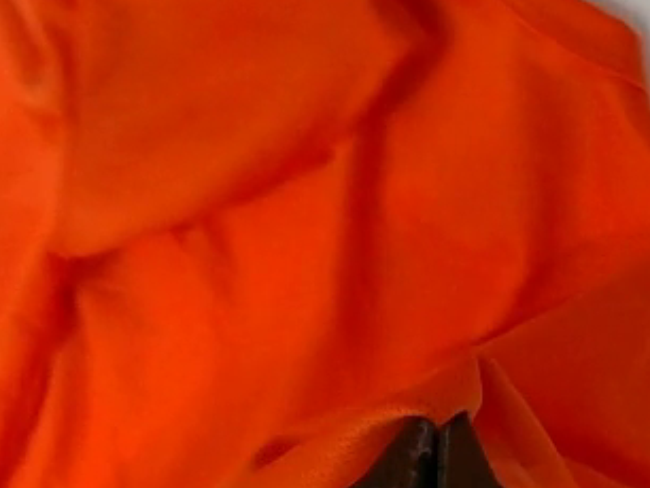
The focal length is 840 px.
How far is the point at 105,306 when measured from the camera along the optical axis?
349 millimetres

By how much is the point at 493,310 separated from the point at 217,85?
0.117m

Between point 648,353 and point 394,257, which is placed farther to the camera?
point 394,257

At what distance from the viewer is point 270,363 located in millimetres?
311

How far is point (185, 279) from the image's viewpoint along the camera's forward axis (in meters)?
0.327

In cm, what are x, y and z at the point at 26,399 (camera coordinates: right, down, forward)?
(-12.9, 7.0, 38.8)

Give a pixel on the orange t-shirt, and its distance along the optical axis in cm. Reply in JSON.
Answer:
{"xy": [285, 240], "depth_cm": 30.0}

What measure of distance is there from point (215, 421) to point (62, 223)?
0.306ft

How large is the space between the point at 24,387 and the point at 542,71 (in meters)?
0.268

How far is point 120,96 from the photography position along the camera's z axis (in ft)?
1.024

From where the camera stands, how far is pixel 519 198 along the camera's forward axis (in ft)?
0.799

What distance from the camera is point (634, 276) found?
22.1cm

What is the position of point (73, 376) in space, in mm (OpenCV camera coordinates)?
(-104, 56, 368)

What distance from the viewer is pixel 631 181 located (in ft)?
0.739

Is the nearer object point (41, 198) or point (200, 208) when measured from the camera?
point (200, 208)

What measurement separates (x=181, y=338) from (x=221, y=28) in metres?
0.118

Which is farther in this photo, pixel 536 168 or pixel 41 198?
pixel 41 198

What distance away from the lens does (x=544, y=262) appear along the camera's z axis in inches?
9.57
